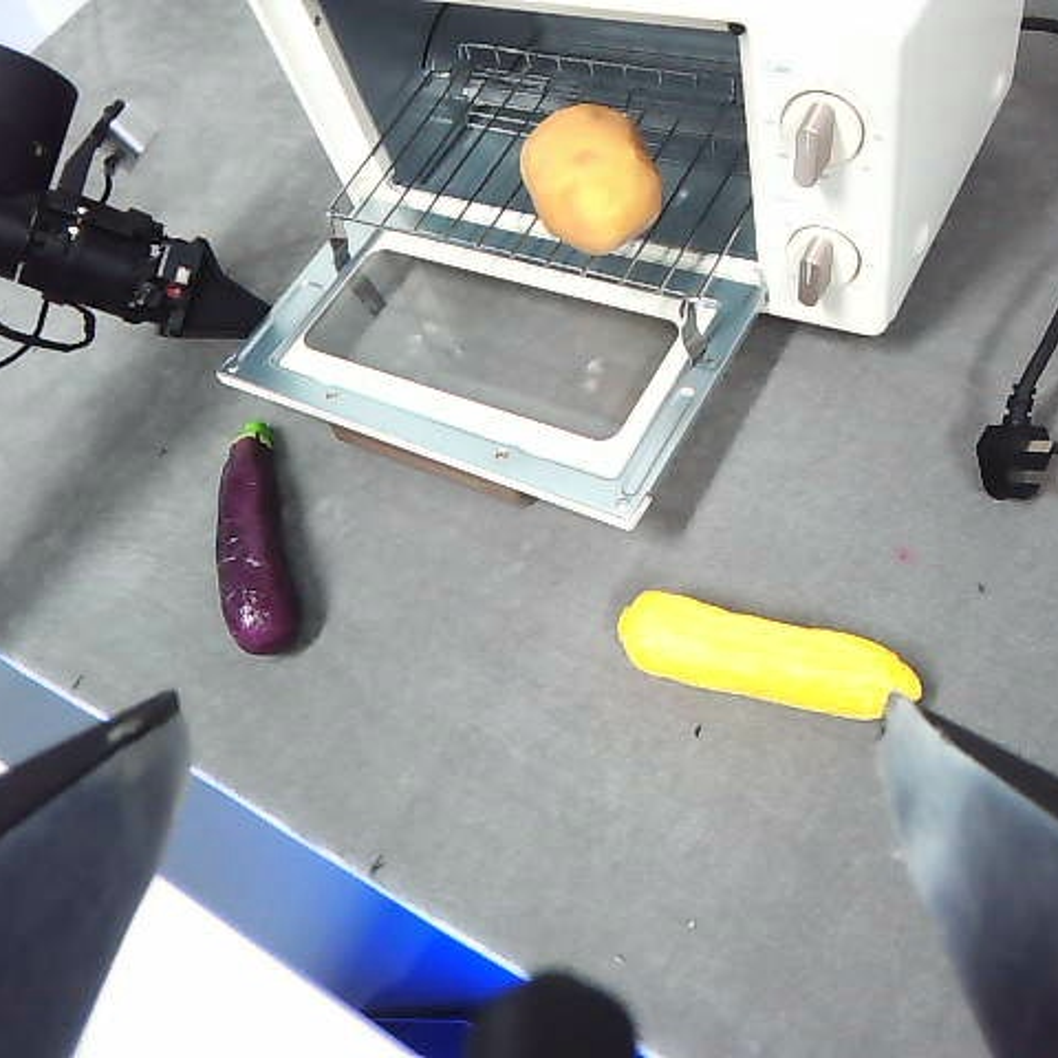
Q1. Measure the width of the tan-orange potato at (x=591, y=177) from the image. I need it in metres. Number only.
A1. 0.059

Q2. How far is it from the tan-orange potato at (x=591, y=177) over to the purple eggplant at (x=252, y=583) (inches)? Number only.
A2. 10.5

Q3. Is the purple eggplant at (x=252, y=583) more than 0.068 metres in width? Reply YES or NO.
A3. NO

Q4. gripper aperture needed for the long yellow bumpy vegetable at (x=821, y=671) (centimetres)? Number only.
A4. 3.3

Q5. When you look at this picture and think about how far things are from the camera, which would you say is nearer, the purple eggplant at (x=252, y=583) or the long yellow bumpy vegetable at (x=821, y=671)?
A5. long yellow bumpy vegetable

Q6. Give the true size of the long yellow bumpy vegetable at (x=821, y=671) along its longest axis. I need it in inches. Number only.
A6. 5.3

